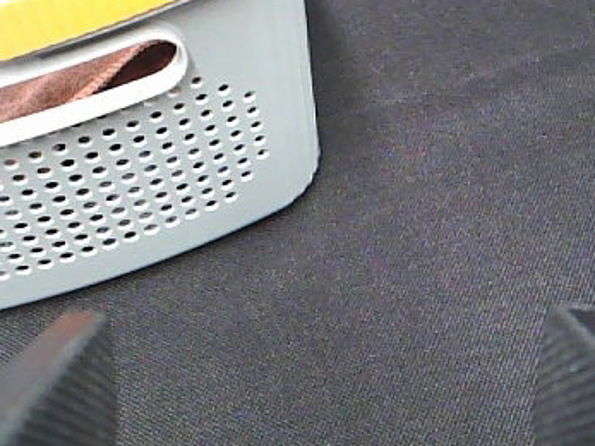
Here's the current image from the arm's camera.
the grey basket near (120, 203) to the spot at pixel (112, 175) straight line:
2.0 centimeters.
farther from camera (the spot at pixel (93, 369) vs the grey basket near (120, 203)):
The grey basket near (120, 203).
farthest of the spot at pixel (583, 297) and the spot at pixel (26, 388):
The spot at pixel (583, 297).
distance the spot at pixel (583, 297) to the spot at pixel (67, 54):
25.7 centimeters.
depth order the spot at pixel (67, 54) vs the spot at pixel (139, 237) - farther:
The spot at pixel (139, 237).
